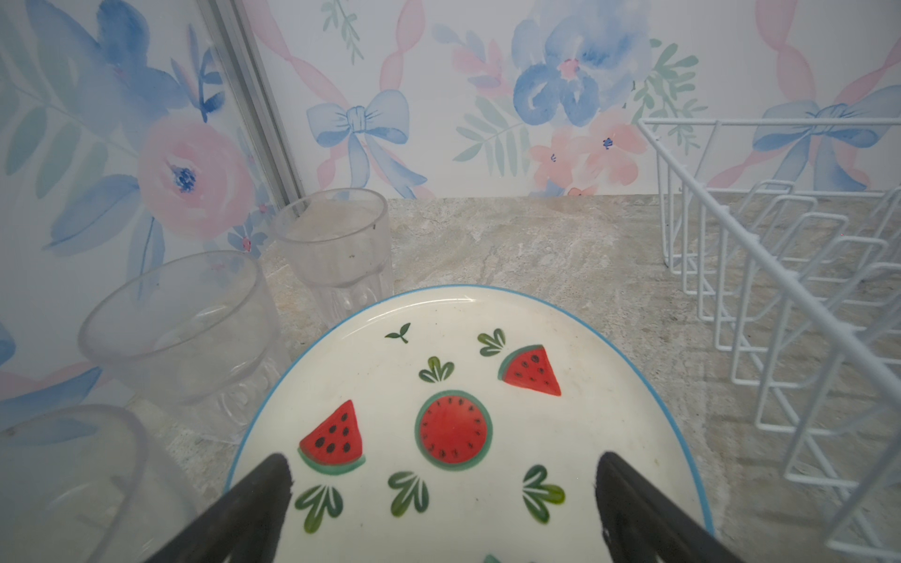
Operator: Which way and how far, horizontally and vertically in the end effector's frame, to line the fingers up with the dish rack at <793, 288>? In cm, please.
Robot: 13.0 centimeters to the right / 3.6 centimeters up.
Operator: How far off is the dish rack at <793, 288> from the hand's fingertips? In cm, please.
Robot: 14.1 centimeters.
